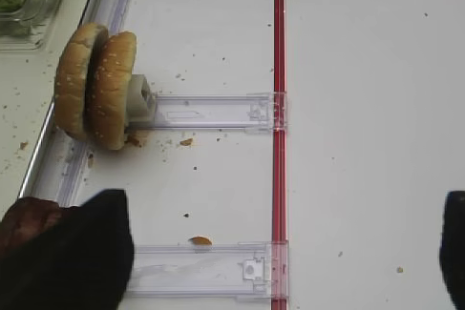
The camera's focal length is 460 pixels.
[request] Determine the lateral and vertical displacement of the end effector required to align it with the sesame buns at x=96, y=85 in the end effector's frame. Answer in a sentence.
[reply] The gripper should go 13.2 cm to the left and 3.9 cm down.
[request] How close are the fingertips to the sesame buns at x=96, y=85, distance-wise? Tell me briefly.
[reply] Around 25.3 cm to the sesame buns at x=96, y=85.
